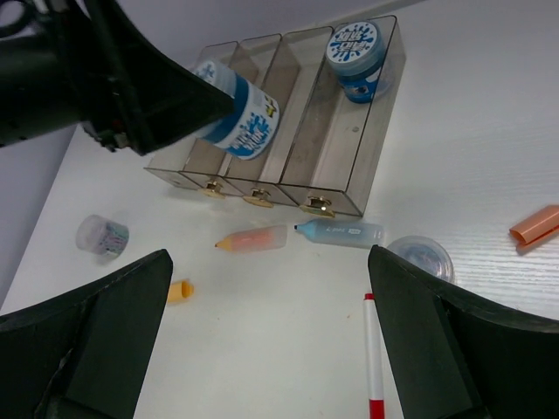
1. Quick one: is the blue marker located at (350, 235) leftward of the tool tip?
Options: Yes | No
No
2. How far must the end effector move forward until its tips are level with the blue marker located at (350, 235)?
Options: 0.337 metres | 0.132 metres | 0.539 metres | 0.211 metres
0.132 metres
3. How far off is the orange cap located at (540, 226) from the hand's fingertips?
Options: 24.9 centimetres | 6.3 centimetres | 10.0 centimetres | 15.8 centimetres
24.9 centimetres
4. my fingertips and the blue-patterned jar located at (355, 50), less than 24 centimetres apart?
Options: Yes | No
No
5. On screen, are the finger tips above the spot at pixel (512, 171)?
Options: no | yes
no
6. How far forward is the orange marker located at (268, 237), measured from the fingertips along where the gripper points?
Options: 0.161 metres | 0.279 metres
0.161 metres
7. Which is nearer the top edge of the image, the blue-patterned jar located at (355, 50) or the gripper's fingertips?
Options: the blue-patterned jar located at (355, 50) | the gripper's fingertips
the blue-patterned jar located at (355, 50)
